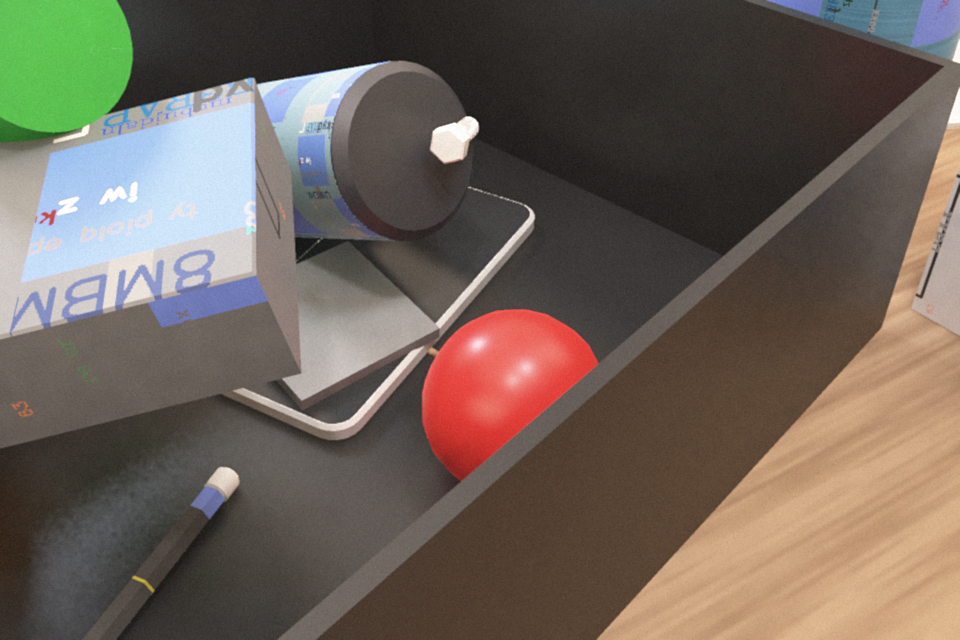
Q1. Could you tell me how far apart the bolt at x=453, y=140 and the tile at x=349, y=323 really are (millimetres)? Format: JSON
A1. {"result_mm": 87}

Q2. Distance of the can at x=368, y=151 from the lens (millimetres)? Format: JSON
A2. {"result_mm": 379}

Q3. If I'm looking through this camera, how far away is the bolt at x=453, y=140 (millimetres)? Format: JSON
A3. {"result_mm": 381}

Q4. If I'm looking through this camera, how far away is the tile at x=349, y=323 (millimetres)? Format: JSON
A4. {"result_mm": 419}

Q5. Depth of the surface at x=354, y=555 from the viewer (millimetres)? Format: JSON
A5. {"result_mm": 355}

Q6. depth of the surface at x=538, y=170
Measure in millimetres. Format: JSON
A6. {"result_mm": 526}

